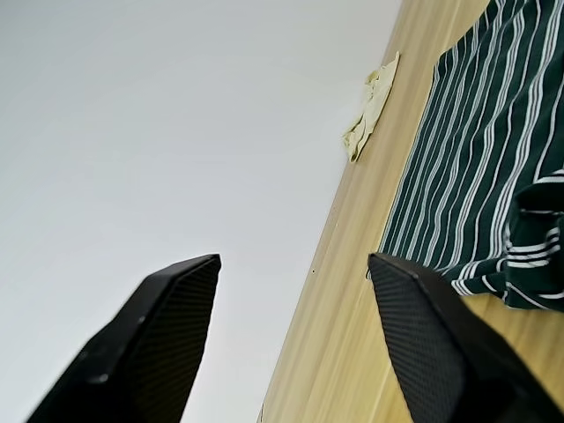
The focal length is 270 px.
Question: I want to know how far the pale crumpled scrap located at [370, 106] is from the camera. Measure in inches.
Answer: Around 23.2 inches.

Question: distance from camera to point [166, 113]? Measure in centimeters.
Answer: Around 61.5 centimeters.

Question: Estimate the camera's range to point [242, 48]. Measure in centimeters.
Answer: Around 62.6 centimeters.

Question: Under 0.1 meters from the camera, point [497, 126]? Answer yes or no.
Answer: No.

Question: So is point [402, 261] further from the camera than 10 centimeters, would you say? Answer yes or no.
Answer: No.

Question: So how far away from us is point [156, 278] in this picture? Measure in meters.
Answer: Around 0.070 meters.

